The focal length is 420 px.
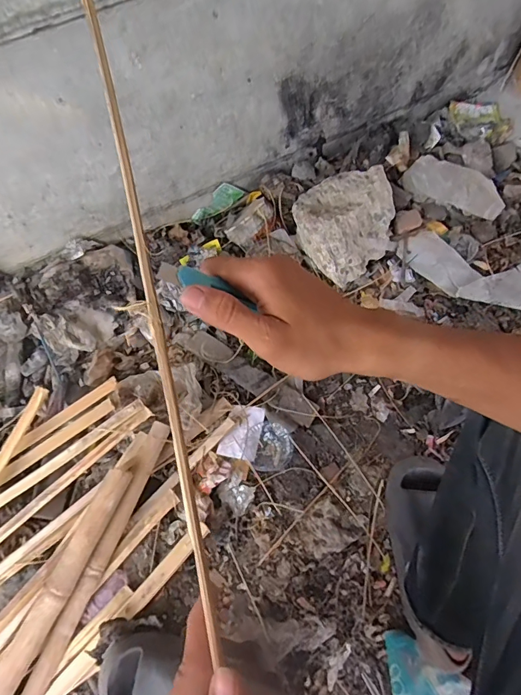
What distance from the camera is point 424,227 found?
0.947 m

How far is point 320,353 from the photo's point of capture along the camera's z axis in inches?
11.14

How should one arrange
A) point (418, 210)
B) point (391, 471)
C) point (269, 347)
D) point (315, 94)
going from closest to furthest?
point (269, 347) < point (391, 471) < point (315, 94) < point (418, 210)

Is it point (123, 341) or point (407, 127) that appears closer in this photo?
point (123, 341)

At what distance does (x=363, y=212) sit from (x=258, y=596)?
2.439ft

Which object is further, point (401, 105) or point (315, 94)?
point (401, 105)

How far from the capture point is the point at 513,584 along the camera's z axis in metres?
0.368

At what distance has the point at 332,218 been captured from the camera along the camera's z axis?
837 millimetres

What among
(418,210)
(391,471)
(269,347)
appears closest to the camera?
(269,347)

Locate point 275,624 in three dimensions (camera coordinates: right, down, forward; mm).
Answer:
(24, 437, 669)

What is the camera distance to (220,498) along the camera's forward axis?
0.756m

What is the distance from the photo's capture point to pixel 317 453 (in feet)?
2.529

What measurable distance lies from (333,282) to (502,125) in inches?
22.02

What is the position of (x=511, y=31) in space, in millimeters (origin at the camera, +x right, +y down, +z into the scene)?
(543, -682, 916)

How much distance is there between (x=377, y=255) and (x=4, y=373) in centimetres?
81.0

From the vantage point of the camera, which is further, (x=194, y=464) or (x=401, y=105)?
(x=401, y=105)

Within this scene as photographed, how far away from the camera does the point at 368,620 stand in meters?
0.679

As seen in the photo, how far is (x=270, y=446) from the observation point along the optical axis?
77.4 centimetres

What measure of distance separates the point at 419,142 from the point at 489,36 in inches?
9.18

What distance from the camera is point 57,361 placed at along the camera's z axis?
0.838m

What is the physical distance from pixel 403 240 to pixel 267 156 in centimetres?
35.0

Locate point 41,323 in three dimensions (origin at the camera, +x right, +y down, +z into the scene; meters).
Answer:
(-0.425, -0.047, 0.825)

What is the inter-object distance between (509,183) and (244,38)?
66.9cm
